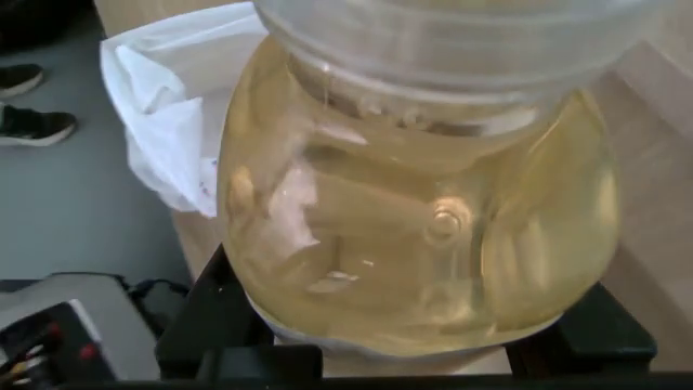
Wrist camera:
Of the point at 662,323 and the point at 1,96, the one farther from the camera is the point at 1,96.
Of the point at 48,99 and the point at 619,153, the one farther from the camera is the point at 48,99.
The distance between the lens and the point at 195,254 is 39.6 cm.
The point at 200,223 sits 41.4 cm from the camera.
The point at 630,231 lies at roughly 37.5 cm from the camera.
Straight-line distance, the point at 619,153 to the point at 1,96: 178.5 cm.
